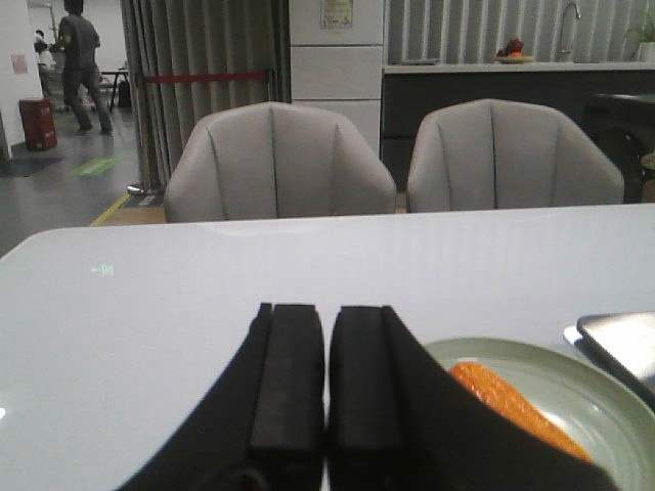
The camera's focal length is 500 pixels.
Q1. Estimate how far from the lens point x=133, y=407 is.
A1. roughly 41.5 centimeters

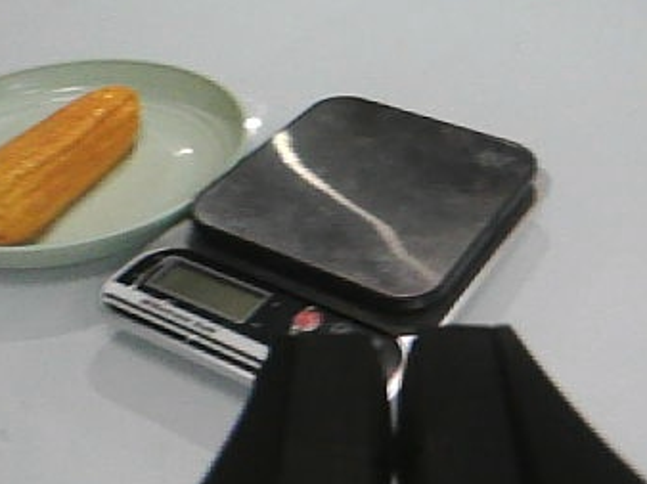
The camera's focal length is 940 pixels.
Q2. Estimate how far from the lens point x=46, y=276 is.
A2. roughly 48.0 centimeters

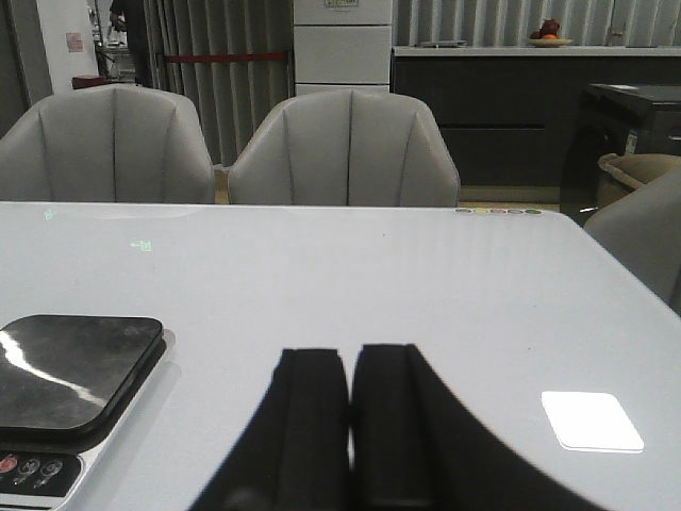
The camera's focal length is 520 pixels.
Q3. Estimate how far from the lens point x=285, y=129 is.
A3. roughly 116.9 centimeters

